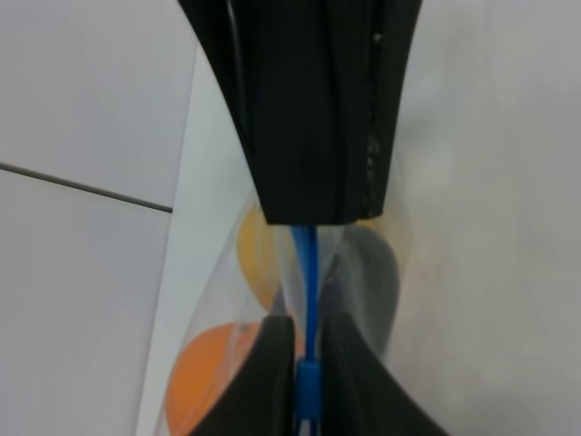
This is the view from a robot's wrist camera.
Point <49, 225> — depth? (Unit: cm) 47.8 cm or so.
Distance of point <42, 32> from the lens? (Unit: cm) Depth: 50.7 cm.
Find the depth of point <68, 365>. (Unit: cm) Close to 46.3 cm.
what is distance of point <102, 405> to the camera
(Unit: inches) Somewhere near 18.7 in.
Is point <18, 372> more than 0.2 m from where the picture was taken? yes
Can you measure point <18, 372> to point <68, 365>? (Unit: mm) Roughly 39 mm.
